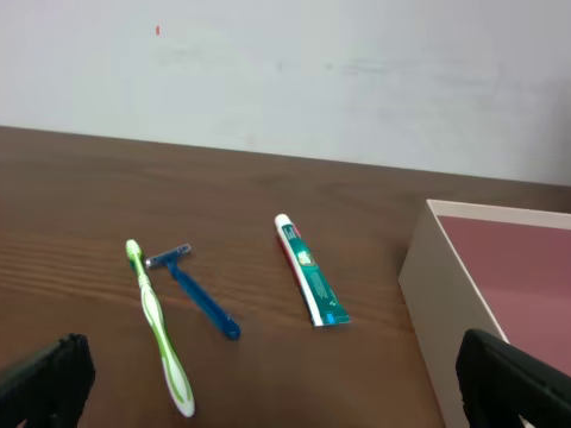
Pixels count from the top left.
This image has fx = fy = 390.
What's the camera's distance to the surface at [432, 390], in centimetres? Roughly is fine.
roughly 28 centimeters
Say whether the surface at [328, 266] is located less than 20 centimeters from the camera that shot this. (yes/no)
no
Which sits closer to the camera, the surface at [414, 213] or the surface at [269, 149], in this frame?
the surface at [414, 213]
